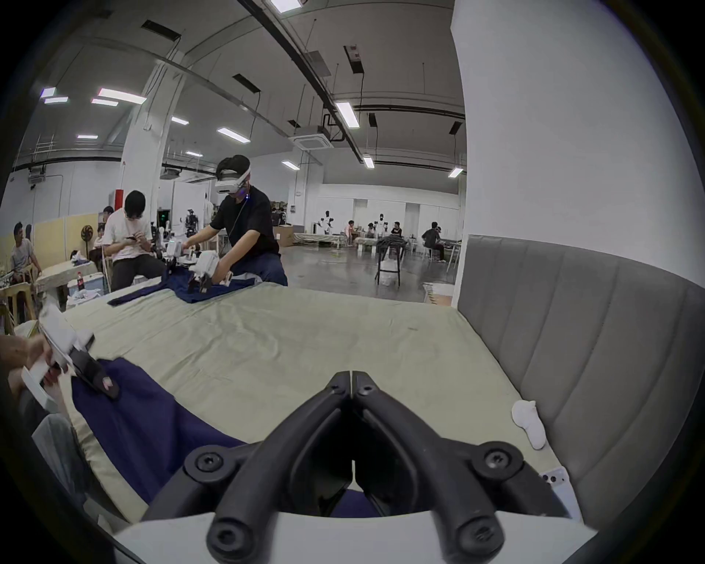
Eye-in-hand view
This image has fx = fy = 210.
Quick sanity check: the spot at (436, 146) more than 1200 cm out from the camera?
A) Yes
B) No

B

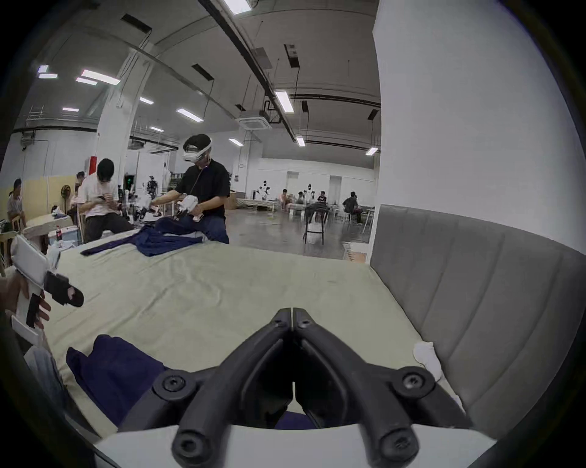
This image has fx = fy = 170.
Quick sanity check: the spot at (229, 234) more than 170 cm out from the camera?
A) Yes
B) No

A

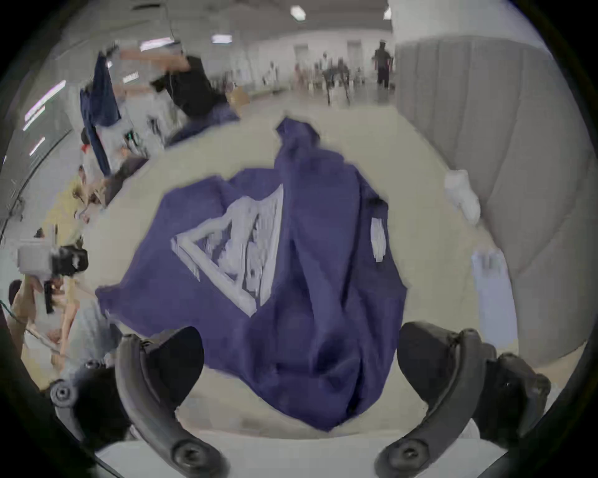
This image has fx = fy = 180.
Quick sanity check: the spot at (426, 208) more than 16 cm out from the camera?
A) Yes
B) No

A

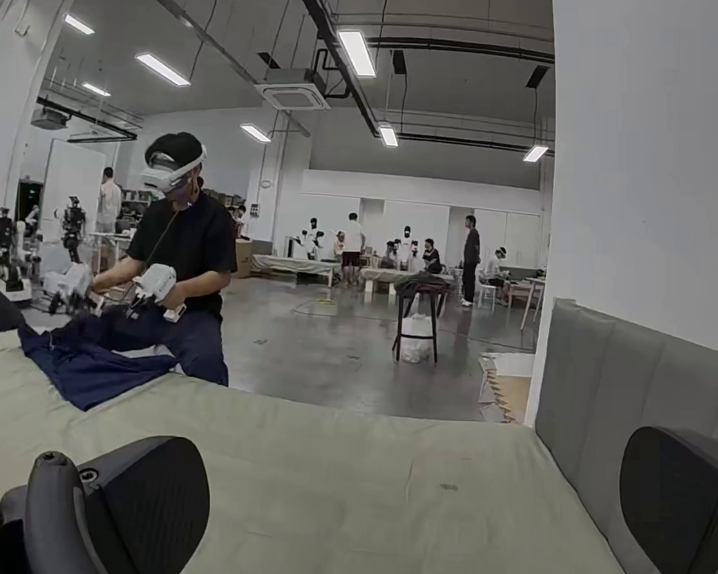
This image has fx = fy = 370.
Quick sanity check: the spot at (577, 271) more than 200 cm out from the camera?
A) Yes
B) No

B

